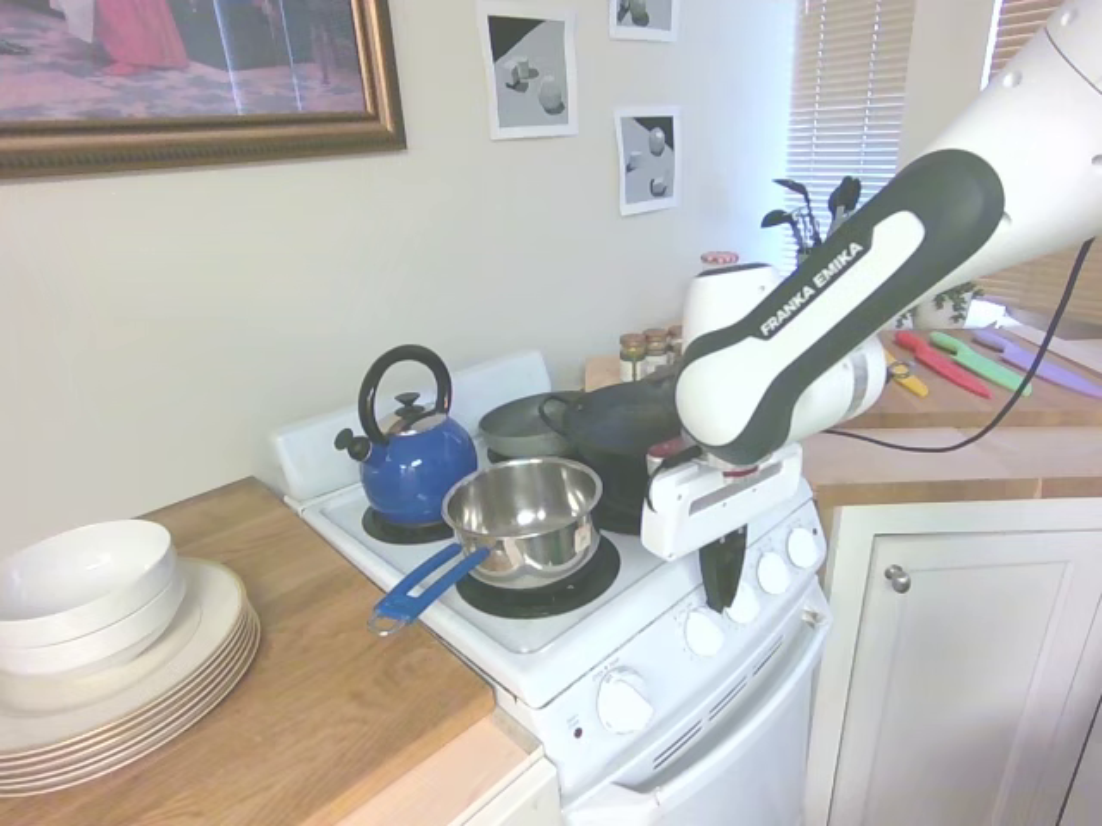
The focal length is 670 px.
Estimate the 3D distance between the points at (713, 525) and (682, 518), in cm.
4.7
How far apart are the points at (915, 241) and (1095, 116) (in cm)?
9.1
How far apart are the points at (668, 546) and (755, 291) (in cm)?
23.4
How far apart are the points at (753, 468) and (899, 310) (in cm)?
26.2
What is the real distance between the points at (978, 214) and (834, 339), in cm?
9.8
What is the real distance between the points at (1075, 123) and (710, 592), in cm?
50.6
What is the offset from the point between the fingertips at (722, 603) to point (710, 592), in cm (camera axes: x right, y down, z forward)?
-1.4, -1.2, -0.4
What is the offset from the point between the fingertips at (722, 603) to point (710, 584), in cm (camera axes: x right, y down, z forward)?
-1.5, -2.3, -1.1
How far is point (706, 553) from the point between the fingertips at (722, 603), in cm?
6.9
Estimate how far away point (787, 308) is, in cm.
42.6
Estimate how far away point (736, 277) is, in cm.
56.0
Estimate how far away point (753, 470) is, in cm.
62.9
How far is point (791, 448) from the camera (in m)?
0.665
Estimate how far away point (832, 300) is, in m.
0.405
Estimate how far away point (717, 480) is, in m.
0.623
